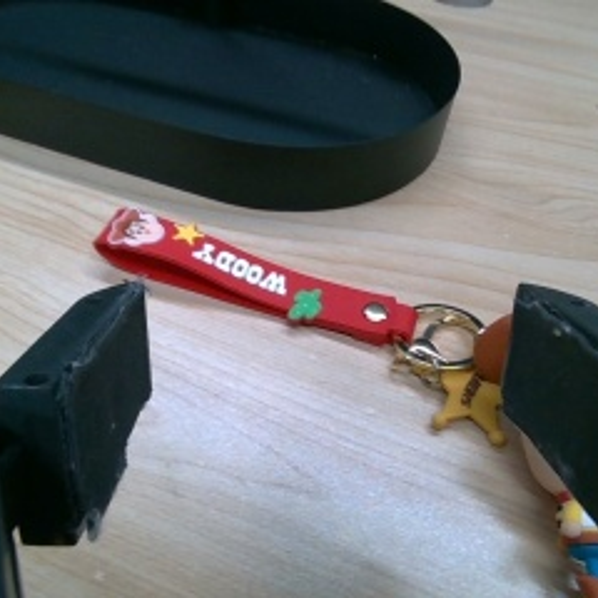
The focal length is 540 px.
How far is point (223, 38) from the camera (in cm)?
30.8
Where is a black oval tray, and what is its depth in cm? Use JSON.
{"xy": [262, 103], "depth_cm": 26.5}
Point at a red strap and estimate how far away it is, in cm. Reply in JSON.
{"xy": [158, 247], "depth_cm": 17.8}
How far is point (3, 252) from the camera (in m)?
0.192
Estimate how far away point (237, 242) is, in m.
0.201
